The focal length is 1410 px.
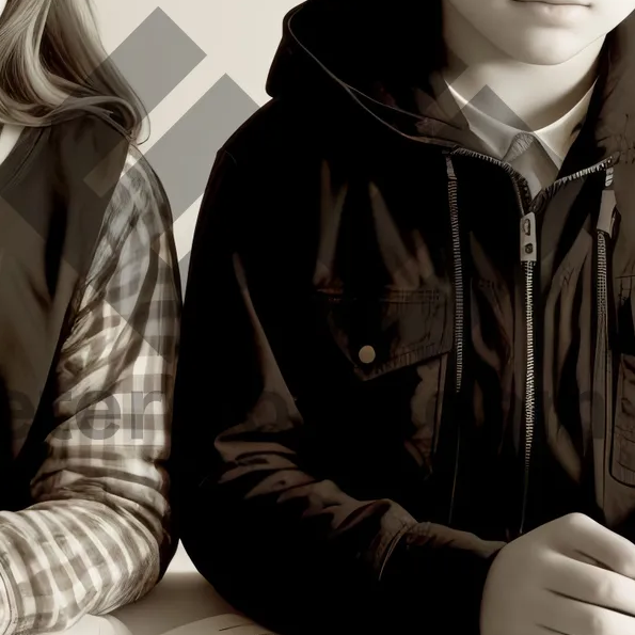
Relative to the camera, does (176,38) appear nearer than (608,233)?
No

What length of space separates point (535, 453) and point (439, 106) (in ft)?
0.87

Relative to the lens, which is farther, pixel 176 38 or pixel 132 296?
pixel 176 38

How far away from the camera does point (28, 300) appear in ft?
3.49

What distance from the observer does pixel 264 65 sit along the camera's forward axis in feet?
4.48

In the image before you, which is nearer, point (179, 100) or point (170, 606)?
point (170, 606)

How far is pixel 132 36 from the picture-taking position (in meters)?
1.33

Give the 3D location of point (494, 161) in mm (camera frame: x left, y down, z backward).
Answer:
(-128, -113, -1016)

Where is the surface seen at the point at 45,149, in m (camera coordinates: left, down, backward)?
(0.21, -0.13, -1.08)

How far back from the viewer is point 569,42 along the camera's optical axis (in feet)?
3.22

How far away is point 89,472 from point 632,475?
1.34 feet

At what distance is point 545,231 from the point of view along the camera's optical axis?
1030 mm

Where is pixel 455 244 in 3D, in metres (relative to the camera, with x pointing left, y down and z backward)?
(-0.10, -0.05, -1.04)

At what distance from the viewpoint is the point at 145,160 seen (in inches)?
44.4

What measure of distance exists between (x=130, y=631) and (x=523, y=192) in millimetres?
438

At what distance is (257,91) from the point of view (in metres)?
1.37

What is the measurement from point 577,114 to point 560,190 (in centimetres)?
8

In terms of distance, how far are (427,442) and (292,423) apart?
0.10 metres

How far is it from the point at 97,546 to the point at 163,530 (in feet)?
0.25

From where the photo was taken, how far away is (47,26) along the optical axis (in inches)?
43.7

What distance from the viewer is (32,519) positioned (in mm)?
1030
